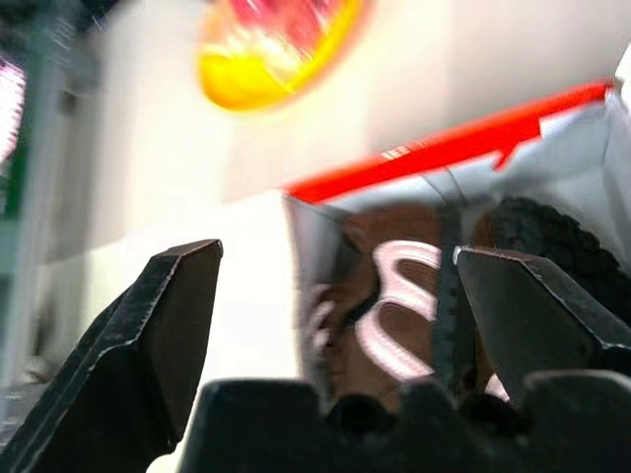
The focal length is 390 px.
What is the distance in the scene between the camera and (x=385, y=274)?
0.632 feet

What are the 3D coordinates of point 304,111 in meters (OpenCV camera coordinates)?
(-0.003, -0.103, 0.322)

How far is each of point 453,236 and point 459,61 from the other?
0.133m

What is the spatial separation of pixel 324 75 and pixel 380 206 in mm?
154

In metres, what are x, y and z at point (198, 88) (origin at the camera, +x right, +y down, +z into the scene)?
(-0.114, -0.156, 0.407)

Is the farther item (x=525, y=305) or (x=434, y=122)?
(x=434, y=122)

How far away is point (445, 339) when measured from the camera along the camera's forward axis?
168mm

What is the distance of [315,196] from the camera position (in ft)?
0.707

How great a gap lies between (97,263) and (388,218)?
0.364 metres

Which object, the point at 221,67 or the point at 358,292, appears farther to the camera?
the point at 221,67

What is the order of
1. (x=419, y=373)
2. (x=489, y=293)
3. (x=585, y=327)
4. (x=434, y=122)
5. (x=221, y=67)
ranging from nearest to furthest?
(x=585, y=327) → (x=489, y=293) → (x=419, y=373) → (x=434, y=122) → (x=221, y=67)

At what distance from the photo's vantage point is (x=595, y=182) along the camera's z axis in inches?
6.73

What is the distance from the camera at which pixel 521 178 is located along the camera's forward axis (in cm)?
18.4

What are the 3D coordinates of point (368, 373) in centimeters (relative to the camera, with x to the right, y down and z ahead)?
(2.8, 6.4, 18.3)

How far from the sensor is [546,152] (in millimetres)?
164

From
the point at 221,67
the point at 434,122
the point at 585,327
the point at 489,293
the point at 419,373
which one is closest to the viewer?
the point at 585,327

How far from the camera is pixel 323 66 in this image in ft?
1.049

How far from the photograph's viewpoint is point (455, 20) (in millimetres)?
259

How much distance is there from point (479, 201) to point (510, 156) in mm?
41

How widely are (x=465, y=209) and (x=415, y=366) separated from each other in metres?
0.090

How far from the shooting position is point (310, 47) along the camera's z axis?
12.72 inches

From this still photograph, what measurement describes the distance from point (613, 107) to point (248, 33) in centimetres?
30.1

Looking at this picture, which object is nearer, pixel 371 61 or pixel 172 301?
pixel 172 301
